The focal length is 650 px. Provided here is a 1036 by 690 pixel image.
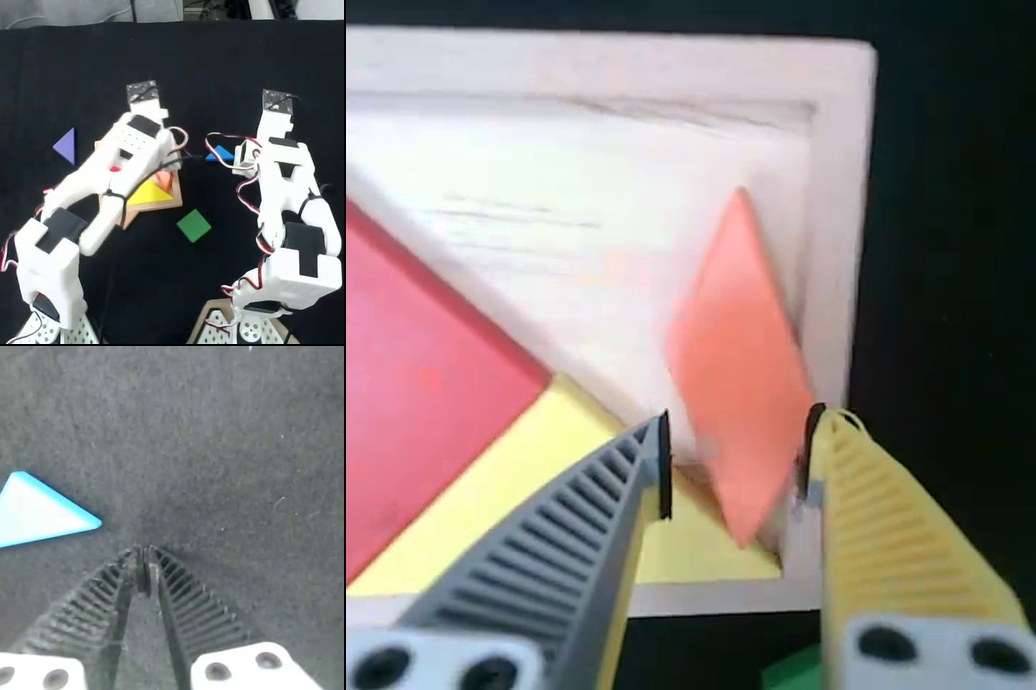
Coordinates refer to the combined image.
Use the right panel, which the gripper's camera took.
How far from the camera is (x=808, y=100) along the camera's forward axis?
12.1 cm

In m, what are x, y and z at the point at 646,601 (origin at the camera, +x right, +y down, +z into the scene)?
(-0.010, 0.061, 0.156)

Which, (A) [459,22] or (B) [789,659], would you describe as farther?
(B) [789,659]

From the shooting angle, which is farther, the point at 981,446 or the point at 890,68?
the point at 981,446

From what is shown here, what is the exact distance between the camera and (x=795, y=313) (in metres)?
0.136

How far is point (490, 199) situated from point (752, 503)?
85 mm

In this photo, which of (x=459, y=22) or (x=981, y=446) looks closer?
(x=459, y=22)

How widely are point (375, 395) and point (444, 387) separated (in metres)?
0.014

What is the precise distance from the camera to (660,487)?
0.117 meters

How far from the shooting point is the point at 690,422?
14.2 centimetres

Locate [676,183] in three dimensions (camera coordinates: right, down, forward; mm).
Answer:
(-3, -31, 125)

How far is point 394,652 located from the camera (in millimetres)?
72

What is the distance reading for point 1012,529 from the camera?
15.8 centimetres

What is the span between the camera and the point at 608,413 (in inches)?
5.58

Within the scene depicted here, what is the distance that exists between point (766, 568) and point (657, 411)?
49 millimetres

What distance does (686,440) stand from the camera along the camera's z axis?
0.479 feet

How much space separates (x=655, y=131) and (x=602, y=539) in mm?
73
